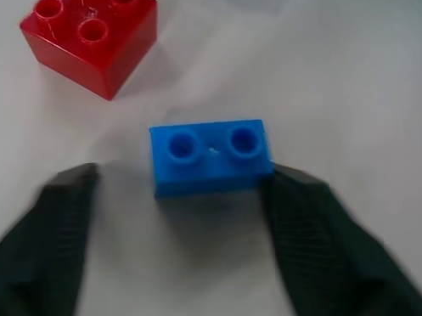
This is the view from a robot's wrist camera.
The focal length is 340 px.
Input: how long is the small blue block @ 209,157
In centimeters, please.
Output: 3
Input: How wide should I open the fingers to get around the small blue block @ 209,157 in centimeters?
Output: 2
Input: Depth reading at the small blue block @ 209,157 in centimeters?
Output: 9
